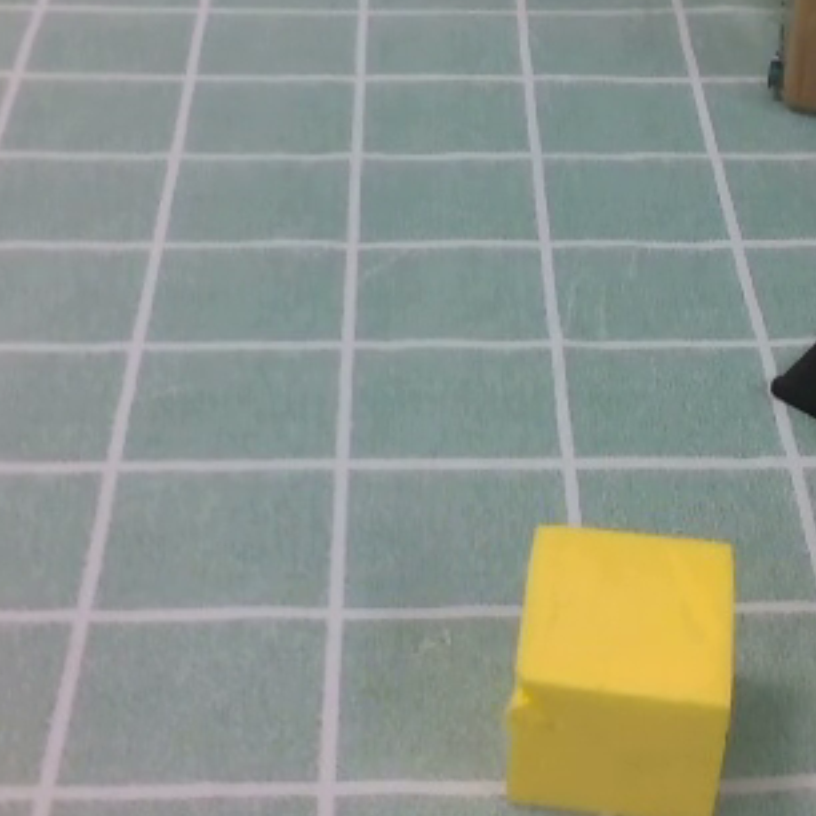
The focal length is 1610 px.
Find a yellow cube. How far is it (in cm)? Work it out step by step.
Position in the image: (625, 668)
Edges: (605, 814), (645, 534)
Size in pixels = √((645 − 605)² + (814 − 534)²) = 283 px
Actual size ≈ 4.8 cm
Distance from the camera = focal length × actual size / size in pixels = 1610 × 4.8 / 283 = 27.3 cm
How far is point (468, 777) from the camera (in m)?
0.283
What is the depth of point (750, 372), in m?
0.366
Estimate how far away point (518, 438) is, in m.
0.348
